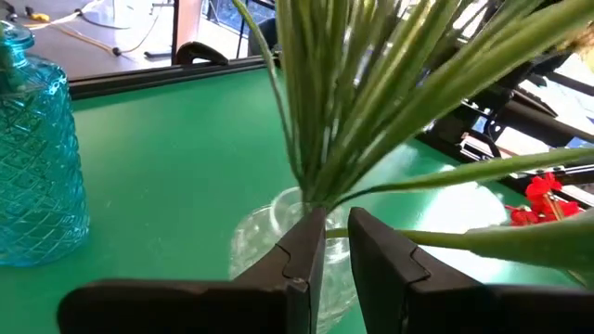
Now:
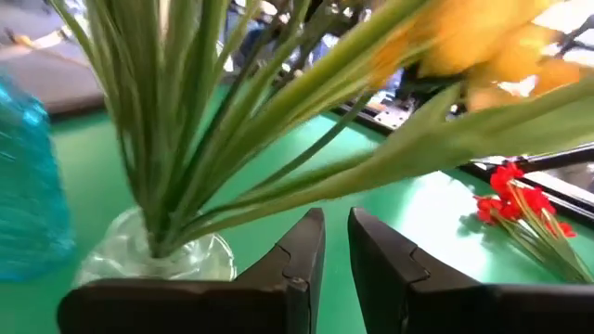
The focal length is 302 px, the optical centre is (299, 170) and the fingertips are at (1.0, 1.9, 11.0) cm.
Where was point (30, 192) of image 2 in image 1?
[48, 172]
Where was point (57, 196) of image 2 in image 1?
[74, 178]
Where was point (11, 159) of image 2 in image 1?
[25, 132]
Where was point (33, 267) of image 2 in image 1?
[47, 255]
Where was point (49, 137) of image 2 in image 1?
[71, 114]
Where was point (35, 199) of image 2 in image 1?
[53, 180]
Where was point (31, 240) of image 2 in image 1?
[45, 226]
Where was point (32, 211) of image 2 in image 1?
[49, 193]
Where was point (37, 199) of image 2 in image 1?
[54, 181]
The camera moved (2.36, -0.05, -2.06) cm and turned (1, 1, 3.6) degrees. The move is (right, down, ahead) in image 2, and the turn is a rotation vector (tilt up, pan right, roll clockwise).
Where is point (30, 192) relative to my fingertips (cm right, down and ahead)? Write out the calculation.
Same point in image 1: (48, 172)
Lens distortion: small
Corrected for the turn = (48, 172) rotated by (-1, -1, -3.6) degrees = (40, 194)
Parallax in x = 40 - 30 = 10 px
Pixels from centre = 40 - 299 = -259 px
Depth = (focal length * move right - pixels from centre * move ahead) / parallax = (302 * 2.36 - (-259) * (-2.06)) / 10 = (712.72 - 533.54) / 10 = 179.18 / 10 = 17.9 cm
Right of the camera ~ -16.2 cm
Down from the camera ~ 1.4 cm
Offset = (right, down, depth) - fingertips = (-16.2, 1.4, 17.9) - (1.0, 1.9, 11.0) = (-17.2, -0.5, 6.9) cm
If I closed now, would that point be between the fingertips? no
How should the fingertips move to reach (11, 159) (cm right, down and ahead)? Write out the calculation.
Same point in image 1: (25, 132)
Lens distortion: small
Corrected for the turn = (25, 132) rotated by (-1, -1, -3.6) degrees = (14, 154)
Parallax in y = 154 - 159 = -5 px, too small to triangulate
Depth ~ 16.7 cm
Right of the camera ~ -16.2 cm
Down from the camera ~ -0.6 cm
Offset = (right, down, depth) - fingertips = (-16.2, -0.6, 16.7) - (1.0, 1.9, 11.0) = (-17.2, -2.5, 5.7) cm
If I closed now, would that point be between the fingertips? no
